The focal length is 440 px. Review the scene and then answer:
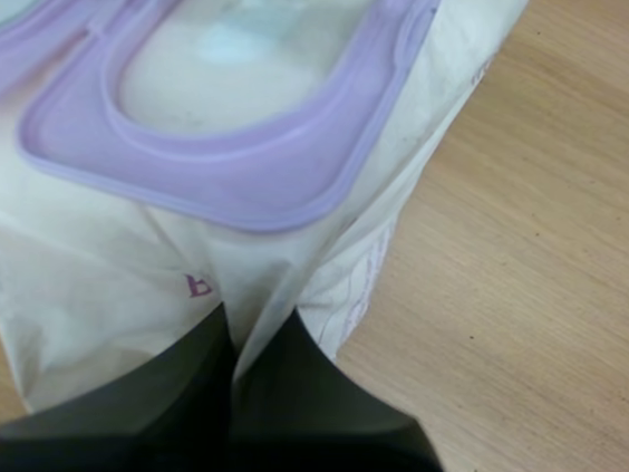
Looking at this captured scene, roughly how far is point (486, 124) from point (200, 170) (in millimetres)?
126

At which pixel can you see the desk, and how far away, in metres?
[523, 249], 0.170 metres

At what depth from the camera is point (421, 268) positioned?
15.8 centimetres

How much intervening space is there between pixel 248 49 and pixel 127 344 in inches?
5.34

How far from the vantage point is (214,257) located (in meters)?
0.144

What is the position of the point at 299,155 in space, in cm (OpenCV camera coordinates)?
(-0.6, -3.2, 17.2)

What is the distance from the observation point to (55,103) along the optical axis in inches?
6.76

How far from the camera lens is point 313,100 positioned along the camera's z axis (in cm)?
18.6

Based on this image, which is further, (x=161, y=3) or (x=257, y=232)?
(x=161, y=3)

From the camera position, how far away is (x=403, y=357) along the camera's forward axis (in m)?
0.143

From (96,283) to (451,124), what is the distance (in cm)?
16.1

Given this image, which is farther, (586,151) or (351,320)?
(586,151)

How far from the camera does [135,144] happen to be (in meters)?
0.166

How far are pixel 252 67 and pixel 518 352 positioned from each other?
157mm

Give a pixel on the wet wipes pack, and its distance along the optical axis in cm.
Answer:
(112,292), 14.8 cm

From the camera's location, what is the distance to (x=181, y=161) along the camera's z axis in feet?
0.540

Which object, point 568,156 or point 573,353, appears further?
point 568,156

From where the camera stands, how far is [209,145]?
0.170 meters

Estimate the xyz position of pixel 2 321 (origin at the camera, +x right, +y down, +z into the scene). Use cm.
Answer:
(-10.4, 2.9, 14.1)
